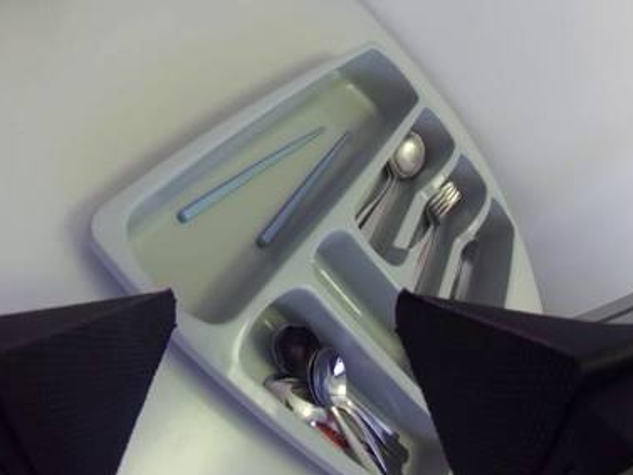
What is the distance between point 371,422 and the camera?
0.236m

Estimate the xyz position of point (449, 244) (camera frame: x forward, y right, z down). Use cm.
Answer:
(37.2, 13.4, 0.8)

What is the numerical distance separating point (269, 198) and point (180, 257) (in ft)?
0.280

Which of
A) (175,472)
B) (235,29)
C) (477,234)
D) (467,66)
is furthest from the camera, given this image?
(467,66)

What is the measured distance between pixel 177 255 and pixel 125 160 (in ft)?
0.221

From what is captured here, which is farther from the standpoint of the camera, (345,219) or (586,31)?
(586,31)

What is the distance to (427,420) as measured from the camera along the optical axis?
237 millimetres

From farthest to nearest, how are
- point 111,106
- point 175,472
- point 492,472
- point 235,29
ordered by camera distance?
point 235,29 > point 111,106 > point 175,472 > point 492,472

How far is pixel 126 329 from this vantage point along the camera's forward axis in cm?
7.4

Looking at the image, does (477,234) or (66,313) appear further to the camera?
(477,234)

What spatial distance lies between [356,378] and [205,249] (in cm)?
12.5

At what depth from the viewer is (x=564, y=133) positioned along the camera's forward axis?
1.872ft

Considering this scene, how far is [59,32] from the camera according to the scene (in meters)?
0.199

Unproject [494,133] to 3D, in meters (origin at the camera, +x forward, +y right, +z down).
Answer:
(0.638, 0.334, -0.186)

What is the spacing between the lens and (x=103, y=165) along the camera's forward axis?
196 mm

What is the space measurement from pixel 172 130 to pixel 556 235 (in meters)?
0.751

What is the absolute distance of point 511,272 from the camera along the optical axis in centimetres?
37.3

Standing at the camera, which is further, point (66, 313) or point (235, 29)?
point (235, 29)

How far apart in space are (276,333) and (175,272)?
0.225ft

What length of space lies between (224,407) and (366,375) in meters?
0.090

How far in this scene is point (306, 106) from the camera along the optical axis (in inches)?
13.27

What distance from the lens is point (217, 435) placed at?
0.596 feet

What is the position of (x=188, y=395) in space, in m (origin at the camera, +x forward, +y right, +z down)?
(0.182, -0.065, 0.085)
